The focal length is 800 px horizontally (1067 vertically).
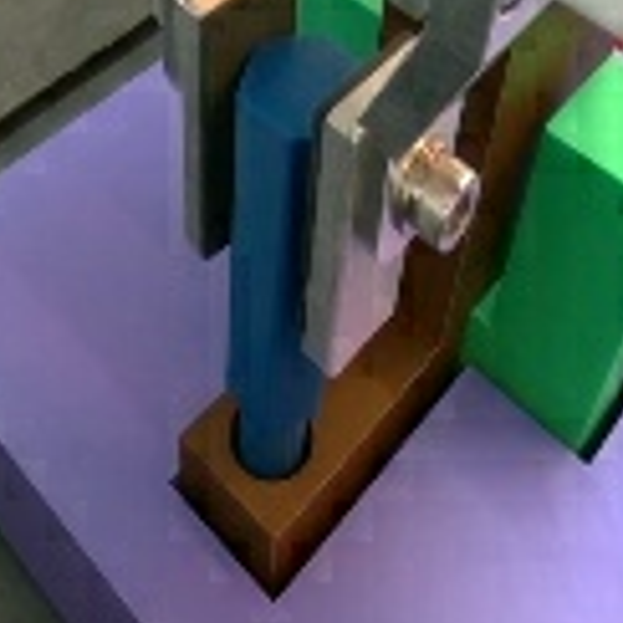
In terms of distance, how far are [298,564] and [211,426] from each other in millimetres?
32

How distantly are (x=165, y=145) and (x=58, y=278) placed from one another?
0.053 m

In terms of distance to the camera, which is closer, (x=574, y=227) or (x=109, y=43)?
(x=574, y=227)

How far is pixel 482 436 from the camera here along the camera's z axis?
200 mm

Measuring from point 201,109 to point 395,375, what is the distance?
3.08 inches

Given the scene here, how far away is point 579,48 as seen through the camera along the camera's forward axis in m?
0.181

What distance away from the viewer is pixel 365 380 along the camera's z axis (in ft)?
0.632

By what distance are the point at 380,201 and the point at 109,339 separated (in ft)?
0.343

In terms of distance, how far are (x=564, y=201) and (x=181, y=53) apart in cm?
8.8

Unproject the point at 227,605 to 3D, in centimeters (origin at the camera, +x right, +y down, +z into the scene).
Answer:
(-1.8, 4.7, 16.8)

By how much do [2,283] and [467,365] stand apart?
0.410 ft

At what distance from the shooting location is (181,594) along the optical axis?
168 mm

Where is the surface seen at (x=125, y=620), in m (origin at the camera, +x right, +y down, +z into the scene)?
(-0.041, 0.052, 0.171)

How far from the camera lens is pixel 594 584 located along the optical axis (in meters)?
0.180

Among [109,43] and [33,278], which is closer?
[33,278]

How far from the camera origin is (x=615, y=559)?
0.604 ft

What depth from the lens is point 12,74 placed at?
33.1 centimetres

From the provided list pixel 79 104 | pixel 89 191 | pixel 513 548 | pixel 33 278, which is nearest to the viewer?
pixel 513 548

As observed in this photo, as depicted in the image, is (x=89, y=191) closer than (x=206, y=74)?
No

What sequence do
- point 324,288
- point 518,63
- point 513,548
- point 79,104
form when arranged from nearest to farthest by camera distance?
point 324,288
point 518,63
point 513,548
point 79,104

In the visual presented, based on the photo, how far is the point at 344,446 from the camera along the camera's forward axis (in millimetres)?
182

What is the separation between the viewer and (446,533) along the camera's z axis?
18.3 centimetres

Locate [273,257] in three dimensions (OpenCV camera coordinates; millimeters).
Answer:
(-7, -7, 143)
